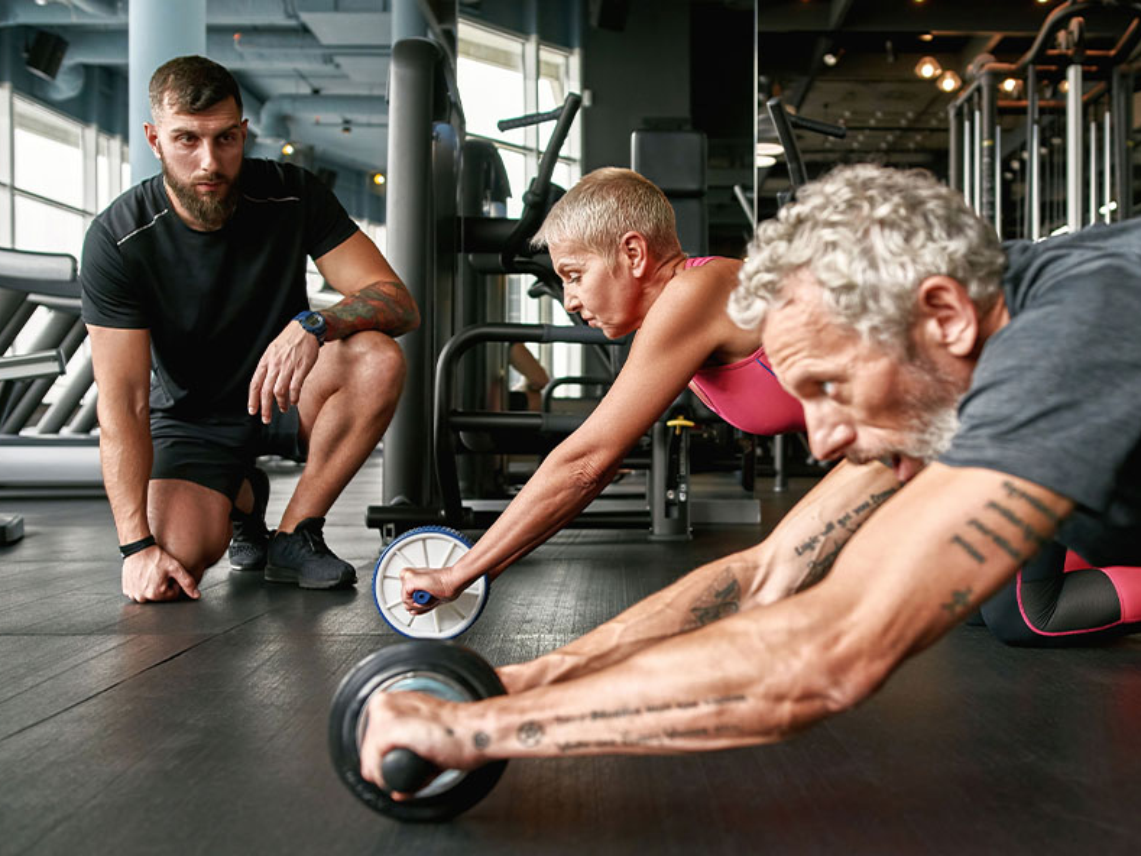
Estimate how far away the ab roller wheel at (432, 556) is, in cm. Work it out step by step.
Endpoints: (372, 582), (489, 582)
True span ≈ 18.9 cm
Span in the image = 489 - 372 = 117 px
Focal length ≈ 1110 px
Distance from the camera = focal length · true span / span in the image = 1110 · 18.9 / 117 = 179.3 cm
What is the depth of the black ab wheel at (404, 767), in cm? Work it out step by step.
Endpoints: (419, 640), (419, 824)
True span ≈ 14.3 cm
Span in the image = 824 - 640 = 184 px
Distance from the camera = focal length · true span / span in the image = 1110 · 14.3 / 184 = 86.3 cm
